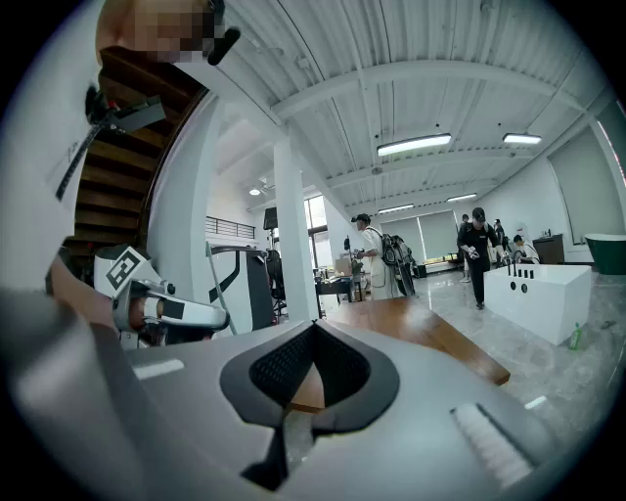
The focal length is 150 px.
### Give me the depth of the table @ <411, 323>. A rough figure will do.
approx. 0.61 m

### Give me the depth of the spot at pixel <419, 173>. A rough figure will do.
approx. 2.90 m

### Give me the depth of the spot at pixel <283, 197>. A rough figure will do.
approx. 1.49 m

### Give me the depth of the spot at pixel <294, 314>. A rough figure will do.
approx. 1.35 m

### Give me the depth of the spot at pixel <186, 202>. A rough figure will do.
approx. 0.73 m

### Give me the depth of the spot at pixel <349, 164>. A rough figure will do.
approx. 2.62 m

